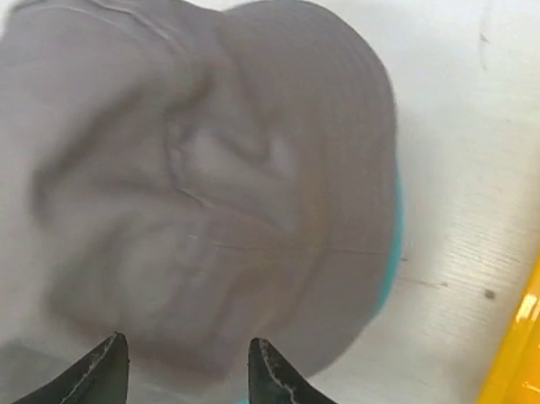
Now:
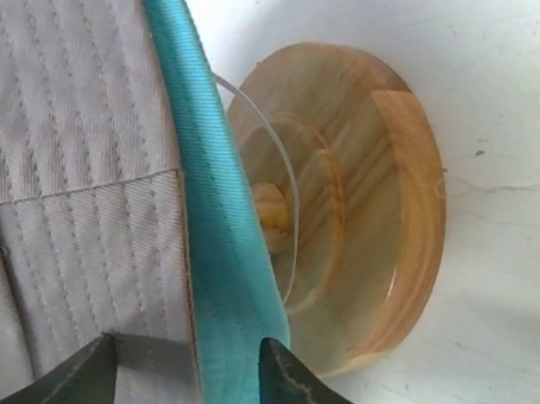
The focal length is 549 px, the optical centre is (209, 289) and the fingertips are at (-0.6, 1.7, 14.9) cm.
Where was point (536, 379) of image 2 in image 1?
[414, 382]
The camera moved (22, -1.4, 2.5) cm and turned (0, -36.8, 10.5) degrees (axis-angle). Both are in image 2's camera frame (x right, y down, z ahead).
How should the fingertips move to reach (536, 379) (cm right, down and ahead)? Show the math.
Match in image 1: (414, 382)
Lens distortion: small
With the camera's turn undone = (414, 382) rotated by (0, 36.8, -10.5) degrees = (1094, 334)
Shift in x = 1094 − 536 = 558 px
Pixels from centre = 1094 − 209 = 885 px
Depth = (focal length × move right − pixels from centre × move ahead) ÷ shift = (549 × 22 − 885 × 2.5) ÷ 558 = (12078 − 2212.5) ÷ 558 = 9865.5 ÷ 558 = 17.7 cm
Right of the camera ≈ 10.7 cm
Down from the camera ≈ 2.9 cm
Offset = (right, down, depth) − fingertips = (10.7, 2.9, 17.7) − (-0.6, 1.7, 14.9) = (11.3, 1.2, 2.8) cm
Between the fingers? no
